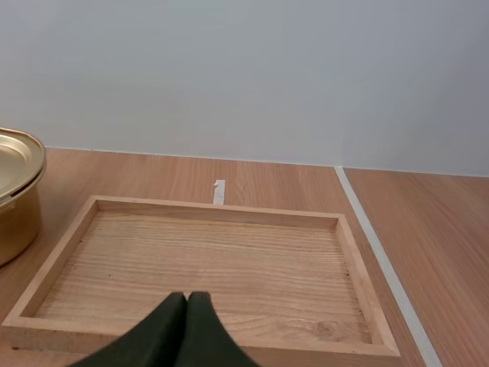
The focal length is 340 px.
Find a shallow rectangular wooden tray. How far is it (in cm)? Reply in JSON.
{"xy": [208, 264], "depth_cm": 30.1}
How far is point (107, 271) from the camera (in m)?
0.286
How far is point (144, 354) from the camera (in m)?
0.069
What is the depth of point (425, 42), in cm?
38.8
